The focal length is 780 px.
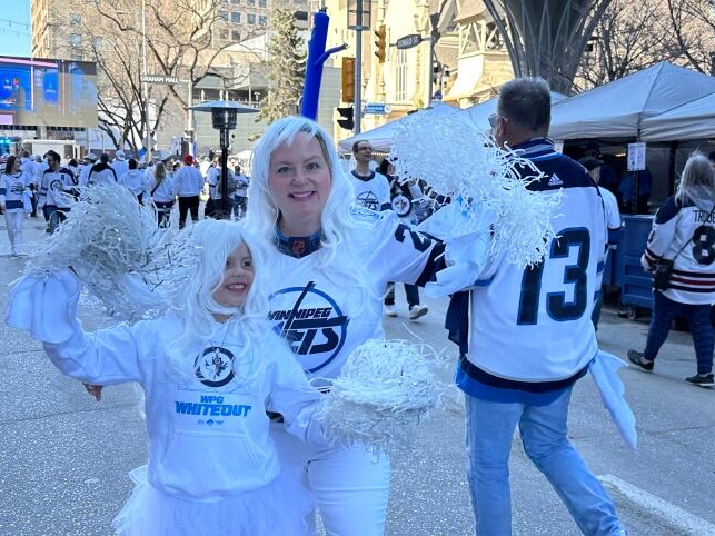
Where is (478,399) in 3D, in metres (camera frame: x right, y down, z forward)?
(0.42, 0.46, 2.70)

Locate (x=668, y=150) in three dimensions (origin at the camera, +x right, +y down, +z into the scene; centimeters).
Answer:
(595, -224, 1480)

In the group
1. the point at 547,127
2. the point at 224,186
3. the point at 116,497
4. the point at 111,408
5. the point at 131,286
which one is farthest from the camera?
the point at 224,186

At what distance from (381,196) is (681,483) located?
487cm

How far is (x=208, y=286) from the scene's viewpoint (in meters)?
2.08

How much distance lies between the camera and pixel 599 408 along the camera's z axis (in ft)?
18.0

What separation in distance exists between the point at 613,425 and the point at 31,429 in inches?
147

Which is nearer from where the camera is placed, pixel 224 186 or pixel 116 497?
pixel 116 497

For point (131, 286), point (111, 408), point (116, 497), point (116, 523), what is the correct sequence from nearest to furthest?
1. point (131, 286)
2. point (116, 523)
3. point (116, 497)
4. point (111, 408)

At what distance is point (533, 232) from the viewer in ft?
7.53

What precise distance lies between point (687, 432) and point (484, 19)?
3418cm

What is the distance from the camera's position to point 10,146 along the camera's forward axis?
209 feet

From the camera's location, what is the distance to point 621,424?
112 inches

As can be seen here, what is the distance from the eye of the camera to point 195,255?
206 centimetres

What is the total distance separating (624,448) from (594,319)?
89 cm

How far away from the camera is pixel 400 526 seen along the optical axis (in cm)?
361

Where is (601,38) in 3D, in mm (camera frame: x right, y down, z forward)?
(6164, -5813, 19657)

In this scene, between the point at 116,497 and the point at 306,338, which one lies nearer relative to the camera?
the point at 306,338

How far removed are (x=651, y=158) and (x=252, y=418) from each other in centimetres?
1540

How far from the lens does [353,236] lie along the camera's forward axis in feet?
7.71

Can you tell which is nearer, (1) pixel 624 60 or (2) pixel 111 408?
(2) pixel 111 408

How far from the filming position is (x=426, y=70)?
4426cm

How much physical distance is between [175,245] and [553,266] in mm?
1291
